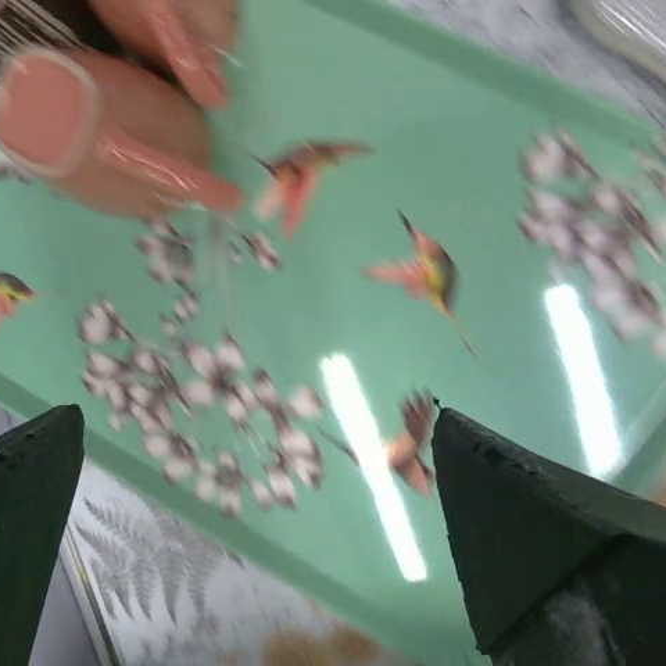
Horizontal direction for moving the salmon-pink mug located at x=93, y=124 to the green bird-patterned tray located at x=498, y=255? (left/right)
right

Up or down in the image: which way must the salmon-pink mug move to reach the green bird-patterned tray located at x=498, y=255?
down

